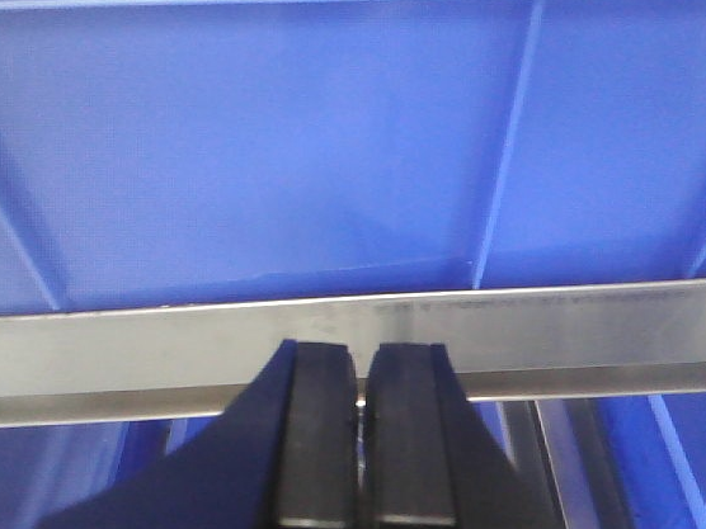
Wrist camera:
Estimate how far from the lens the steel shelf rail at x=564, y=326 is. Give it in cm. 29.5 cm
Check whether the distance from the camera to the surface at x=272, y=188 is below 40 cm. Yep
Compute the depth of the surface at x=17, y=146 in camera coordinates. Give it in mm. 214 mm
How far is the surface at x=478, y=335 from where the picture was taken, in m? 0.288 m
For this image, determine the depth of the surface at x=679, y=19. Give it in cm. 19.7 cm
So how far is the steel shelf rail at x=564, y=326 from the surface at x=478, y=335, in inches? 1.7 in
